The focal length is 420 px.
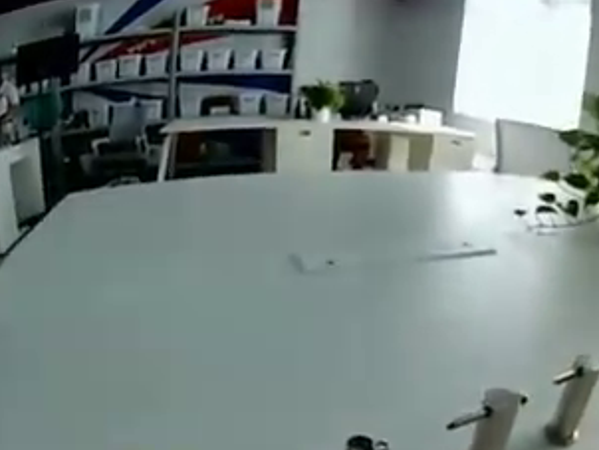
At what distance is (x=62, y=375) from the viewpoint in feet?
0.980

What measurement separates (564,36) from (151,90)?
4.170 meters

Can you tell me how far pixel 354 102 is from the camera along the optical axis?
363.8 centimetres

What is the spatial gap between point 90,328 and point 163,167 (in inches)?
106.96

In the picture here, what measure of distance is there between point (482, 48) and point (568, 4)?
3.683 feet

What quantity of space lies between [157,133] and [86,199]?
3862 mm

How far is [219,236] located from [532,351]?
44.8cm

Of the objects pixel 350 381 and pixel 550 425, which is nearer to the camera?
pixel 550 425

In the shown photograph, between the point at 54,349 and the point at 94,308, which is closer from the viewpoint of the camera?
the point at 54,349

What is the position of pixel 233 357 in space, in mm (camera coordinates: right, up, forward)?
(-57, -106, 331)

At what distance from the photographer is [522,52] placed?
10.126 ft

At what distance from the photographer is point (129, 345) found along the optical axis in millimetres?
344

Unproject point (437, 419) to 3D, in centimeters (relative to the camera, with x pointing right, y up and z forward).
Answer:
(9.2, -13.3, 25.4)

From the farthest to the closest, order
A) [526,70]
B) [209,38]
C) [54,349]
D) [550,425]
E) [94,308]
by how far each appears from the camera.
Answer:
[209,38], [526,70], [94,308], [54,349], [550,425]

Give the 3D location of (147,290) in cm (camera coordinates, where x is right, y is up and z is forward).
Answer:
(-17.3, -6.7, 44.8)

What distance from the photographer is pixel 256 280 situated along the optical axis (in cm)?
47.4

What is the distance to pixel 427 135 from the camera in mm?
3157

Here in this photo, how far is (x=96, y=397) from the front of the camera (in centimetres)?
27.7

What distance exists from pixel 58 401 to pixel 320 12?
5.405m

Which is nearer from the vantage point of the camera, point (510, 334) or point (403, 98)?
point (510, 334)

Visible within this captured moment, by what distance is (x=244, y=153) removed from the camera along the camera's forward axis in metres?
4.643

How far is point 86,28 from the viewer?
4167 mm

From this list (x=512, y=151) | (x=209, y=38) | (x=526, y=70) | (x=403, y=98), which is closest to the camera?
(x=512, y=151)
